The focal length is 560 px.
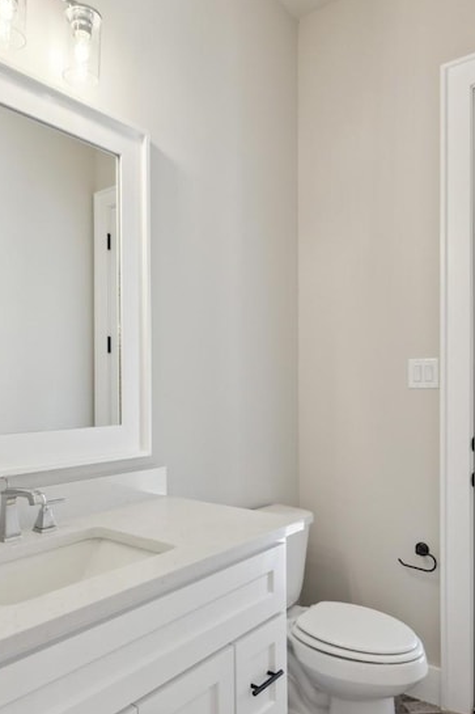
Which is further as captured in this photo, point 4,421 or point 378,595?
point 378,595

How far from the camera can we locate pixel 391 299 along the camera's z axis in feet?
7.41

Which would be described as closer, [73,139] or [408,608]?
[73,139]

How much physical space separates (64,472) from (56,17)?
46.4 inches

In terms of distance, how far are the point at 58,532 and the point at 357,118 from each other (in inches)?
78.3

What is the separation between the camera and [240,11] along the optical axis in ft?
7.20

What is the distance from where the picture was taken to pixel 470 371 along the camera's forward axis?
2037 millimetres

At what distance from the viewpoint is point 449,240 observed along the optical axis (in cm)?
210

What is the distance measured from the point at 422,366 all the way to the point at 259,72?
132 centimetres

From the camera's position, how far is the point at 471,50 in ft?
6.93

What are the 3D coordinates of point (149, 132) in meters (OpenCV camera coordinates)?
(-0.27, -0.68, 1.75)

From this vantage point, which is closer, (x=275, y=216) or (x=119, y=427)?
(x=119, y=427)

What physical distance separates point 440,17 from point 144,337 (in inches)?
65.1

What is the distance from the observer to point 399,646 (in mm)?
1648

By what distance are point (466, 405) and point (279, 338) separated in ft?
2.53

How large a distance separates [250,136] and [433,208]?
2.45 ft

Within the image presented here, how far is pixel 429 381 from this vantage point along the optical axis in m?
2.14

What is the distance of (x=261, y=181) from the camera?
2277 millimetres

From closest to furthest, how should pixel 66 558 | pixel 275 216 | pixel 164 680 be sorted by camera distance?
pixel 164 680 → pixel 66 558 → pixel 275 216

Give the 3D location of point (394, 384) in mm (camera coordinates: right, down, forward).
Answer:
(618, 115, 2237)

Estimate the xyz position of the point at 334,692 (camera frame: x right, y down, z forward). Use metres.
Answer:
(0.30, 1.03, 1.67)

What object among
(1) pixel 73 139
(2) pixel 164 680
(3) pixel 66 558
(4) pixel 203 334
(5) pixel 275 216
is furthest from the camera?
(5) pixel 275 216

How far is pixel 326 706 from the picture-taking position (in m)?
1.83
